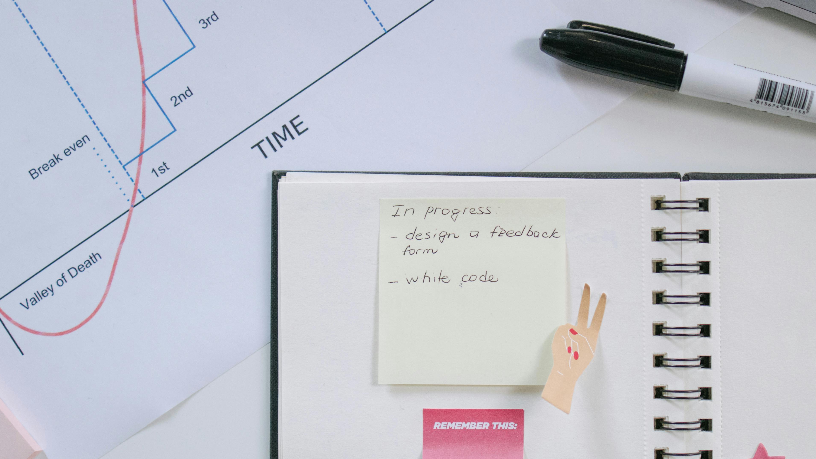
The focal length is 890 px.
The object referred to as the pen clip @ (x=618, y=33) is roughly 43 mm long.
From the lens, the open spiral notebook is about 355 mm away.
